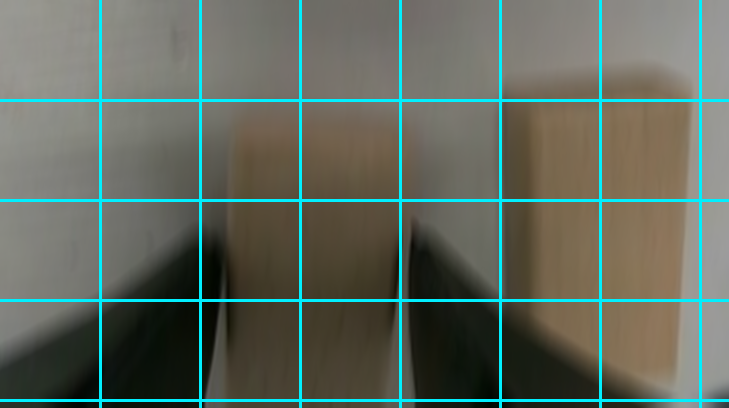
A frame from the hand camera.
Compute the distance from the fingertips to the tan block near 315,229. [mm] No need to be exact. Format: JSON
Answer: {"value_mm": 16}
